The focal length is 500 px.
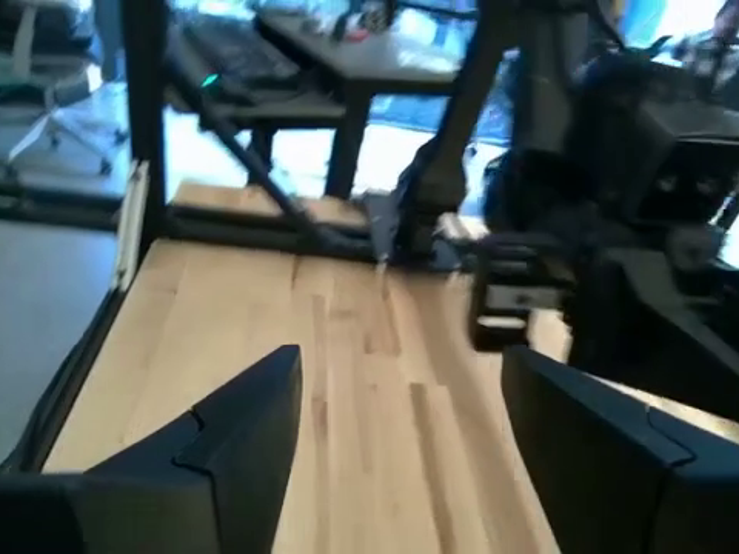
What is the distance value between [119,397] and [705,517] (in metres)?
0.484

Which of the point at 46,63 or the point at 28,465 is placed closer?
the point at 28,465

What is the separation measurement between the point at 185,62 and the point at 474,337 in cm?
50.2

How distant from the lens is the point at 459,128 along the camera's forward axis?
57.5cm

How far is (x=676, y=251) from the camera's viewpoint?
22.7 centimetres

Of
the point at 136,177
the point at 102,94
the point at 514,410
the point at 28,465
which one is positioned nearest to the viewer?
the point at 514,410

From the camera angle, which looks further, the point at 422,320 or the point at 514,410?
the point at 422,320

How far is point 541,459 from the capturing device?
0.089 meters

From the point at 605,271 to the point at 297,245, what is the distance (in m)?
0.520

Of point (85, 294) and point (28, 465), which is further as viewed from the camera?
point (85, 294)

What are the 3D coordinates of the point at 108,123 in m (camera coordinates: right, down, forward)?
(-1.478, -0.868, 2.793)

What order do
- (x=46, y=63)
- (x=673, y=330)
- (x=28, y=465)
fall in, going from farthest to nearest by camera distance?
(x=46, y=63) → (x=28, y=465) → (x=673, y=330)

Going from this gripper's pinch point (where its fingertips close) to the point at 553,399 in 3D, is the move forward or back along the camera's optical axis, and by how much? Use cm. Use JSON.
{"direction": "back", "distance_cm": 2.6}

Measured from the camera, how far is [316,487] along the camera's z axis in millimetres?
421

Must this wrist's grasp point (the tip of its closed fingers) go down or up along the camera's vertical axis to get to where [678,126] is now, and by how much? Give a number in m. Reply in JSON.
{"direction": "up", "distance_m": 0.085}

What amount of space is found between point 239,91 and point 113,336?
0.644 m

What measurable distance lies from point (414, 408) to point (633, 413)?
1.486 ft

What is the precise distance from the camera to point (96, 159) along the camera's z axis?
250.7cm

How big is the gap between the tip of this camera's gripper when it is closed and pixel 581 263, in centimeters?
14.4

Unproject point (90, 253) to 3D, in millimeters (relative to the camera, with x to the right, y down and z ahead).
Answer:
(-1066, -91, 1882)

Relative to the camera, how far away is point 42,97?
270.7 centimetres

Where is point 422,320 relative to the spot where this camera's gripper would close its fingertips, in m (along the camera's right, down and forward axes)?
(0.058, 0.036, 0.522)

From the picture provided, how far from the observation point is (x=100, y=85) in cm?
318.2

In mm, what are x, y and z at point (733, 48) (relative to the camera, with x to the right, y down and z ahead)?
(2197, -1381, 3012)

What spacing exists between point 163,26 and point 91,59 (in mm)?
2735

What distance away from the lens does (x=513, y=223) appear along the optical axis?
34.7 centimetres

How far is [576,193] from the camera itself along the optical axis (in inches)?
11.48
